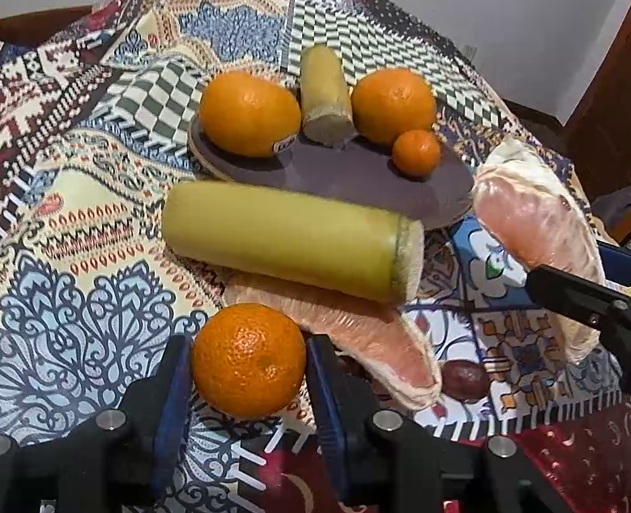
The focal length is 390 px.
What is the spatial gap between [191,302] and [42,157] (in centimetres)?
11.6

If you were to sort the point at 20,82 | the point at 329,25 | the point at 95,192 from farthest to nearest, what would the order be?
the point at 329,25 > the point at 20,82 > the point at 95,192

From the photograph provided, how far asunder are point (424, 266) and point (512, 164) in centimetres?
7.8

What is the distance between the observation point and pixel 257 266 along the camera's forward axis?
15.4 centimetres

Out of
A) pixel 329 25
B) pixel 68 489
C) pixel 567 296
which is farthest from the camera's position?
pixel 329 25

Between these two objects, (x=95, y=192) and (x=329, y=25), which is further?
(x=329, y=25)

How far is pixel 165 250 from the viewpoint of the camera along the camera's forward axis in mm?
176

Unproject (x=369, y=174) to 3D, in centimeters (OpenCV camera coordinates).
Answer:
(3.7, -5.5, 25.9)

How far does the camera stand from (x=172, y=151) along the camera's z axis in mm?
218

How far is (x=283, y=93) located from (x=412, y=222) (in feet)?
0.40

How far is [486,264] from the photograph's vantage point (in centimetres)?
22.7

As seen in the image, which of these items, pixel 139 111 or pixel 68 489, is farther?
pixel 139 111

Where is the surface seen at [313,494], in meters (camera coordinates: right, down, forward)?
(0.003, 0.087, 0.124)

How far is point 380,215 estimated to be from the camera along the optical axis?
147mm

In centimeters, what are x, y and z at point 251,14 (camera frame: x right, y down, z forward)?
(-6.4, -28.3, 39.0)

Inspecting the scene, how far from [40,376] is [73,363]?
1.5 cm

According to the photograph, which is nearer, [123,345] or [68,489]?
[68,489]

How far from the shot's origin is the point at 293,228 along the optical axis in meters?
0.15

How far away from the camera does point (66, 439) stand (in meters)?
0.06

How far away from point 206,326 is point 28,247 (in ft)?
0.30

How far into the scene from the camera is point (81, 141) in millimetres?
177

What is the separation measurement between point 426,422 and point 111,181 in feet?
0.63

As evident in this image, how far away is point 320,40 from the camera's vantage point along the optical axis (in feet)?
1.32
